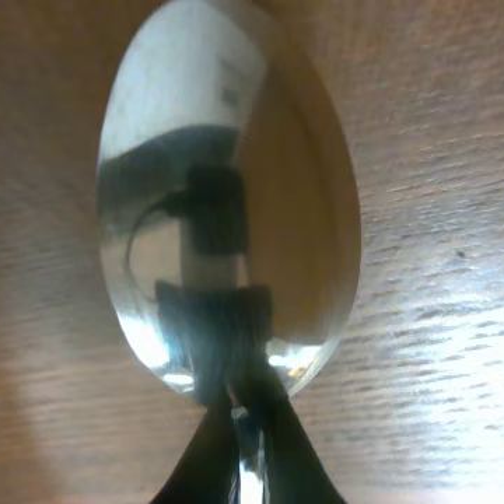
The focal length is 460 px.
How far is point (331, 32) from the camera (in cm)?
7.5
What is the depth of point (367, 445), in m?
0.111
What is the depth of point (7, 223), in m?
0.093
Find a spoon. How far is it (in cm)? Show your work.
Position in the image: (228, 212)
Opposite edges: (101, 251), (359, 251)
Apparent size = 359 - 101 = 258 px
True size: about 5.0 cm
Depth = focal length * true size / apparent size = 460 * 5.0 / 258 = 8.9 cm
